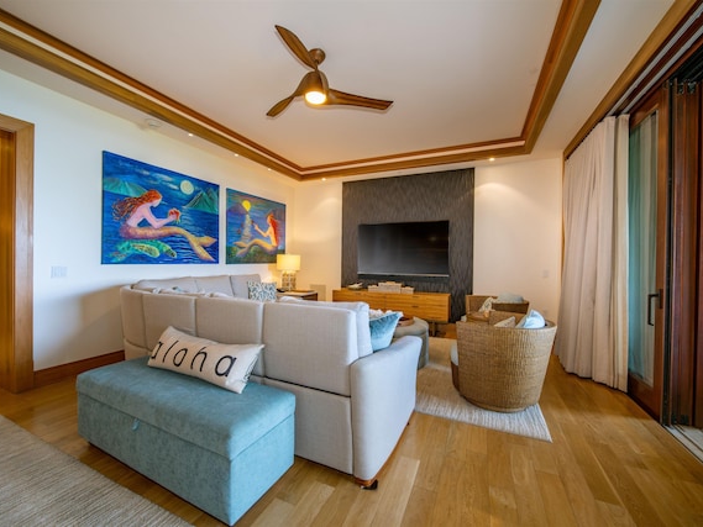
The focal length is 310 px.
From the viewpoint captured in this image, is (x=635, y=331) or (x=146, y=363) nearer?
(x=146, y=363)

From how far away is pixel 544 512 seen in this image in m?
1.48

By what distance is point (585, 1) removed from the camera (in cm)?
172

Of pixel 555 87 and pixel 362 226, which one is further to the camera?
pixel 362 226

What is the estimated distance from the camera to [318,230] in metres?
6.05

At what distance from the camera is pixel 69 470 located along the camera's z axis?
5.55ft

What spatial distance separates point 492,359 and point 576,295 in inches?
69.1

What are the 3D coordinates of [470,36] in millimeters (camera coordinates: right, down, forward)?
(844, -1622, 2249)

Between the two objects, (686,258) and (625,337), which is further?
(625,337)

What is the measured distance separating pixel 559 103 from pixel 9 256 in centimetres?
499

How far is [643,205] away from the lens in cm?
271

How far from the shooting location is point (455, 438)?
209 centimetres

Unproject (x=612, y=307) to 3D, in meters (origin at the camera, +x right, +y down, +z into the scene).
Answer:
(2.38, 0.41, 2.90)

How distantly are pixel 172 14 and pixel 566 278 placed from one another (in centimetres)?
443

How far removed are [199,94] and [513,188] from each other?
425cm

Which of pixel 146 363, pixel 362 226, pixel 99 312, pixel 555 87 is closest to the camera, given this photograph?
pixel 146 363

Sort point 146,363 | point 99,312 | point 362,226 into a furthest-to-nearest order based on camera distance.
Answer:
point 362,226 → point 99,312 → point 146,363

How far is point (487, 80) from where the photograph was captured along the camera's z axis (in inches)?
110

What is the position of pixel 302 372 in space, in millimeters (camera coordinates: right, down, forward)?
(-277, 606, 1743)

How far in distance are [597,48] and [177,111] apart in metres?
3.72

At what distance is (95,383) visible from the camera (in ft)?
5.87

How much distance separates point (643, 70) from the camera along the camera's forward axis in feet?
7.38

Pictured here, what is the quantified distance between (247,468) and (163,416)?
49 centimetres
